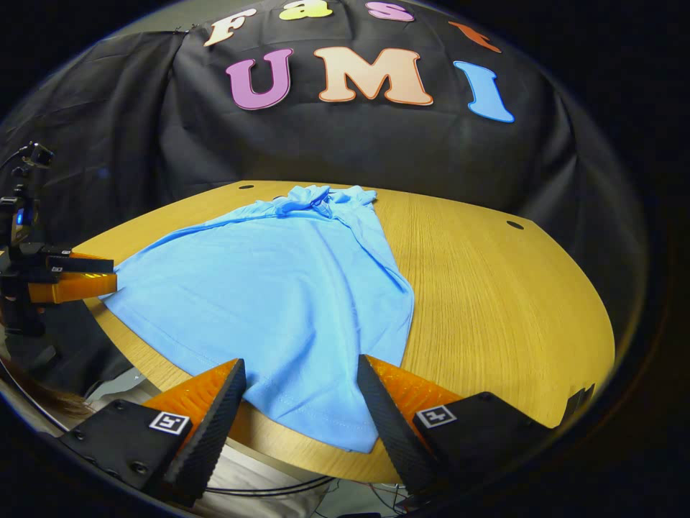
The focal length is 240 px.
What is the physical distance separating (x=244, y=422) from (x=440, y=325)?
0.602 ft

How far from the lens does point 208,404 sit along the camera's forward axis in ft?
0.23

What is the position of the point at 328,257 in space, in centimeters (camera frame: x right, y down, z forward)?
(-2.1, -0.2, 28.3)

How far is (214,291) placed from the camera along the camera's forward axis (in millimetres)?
208

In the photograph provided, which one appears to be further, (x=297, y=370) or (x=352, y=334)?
(x=352, y=334)

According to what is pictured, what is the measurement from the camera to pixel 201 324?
167 millimetres

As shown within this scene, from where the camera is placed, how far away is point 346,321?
0.619ft

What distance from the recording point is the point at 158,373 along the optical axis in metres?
0.11

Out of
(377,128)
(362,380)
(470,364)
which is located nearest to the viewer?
(362,380)

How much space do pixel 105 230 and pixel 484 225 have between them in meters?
1.28

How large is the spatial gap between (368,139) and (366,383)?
0.73 metres

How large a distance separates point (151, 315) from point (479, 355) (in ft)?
1.02

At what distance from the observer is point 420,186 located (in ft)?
2.27

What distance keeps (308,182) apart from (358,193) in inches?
10.64

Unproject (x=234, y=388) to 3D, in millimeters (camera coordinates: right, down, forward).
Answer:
(-58, 83, 99)

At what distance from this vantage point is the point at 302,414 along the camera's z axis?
10.9 centimetres

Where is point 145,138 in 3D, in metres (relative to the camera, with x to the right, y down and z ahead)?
(-0.771, -0.590, 0.539)

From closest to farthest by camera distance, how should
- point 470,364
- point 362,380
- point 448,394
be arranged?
point 448,394 < point 362,380 < point 470,364

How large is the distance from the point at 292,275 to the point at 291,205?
0.22 m

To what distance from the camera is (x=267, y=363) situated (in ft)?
0.46

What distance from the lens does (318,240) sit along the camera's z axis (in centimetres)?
32.3

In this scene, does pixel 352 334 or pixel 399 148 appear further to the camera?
pixel 399 148

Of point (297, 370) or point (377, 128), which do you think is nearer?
point (297, 370)
